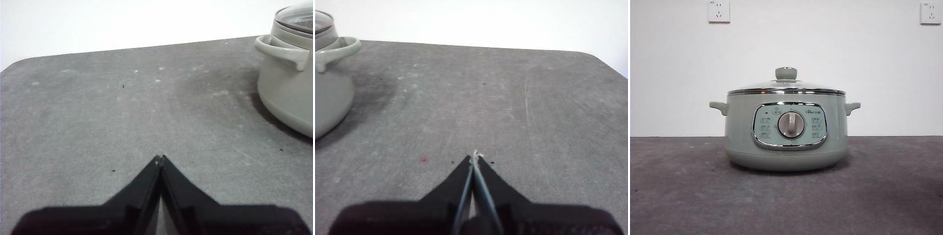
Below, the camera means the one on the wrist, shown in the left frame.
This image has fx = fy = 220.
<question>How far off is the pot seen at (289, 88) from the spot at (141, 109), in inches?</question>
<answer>9 inches</answer>
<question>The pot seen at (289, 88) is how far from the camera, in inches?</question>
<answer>11 inches</answer>
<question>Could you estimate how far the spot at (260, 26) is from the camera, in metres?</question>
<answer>0.72 metres</answer>
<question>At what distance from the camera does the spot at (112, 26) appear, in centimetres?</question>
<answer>68 centimetres</answer>
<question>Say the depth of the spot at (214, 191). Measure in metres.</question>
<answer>0.25 metres</answer>
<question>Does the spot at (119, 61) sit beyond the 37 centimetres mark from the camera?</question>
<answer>Yes</answer>
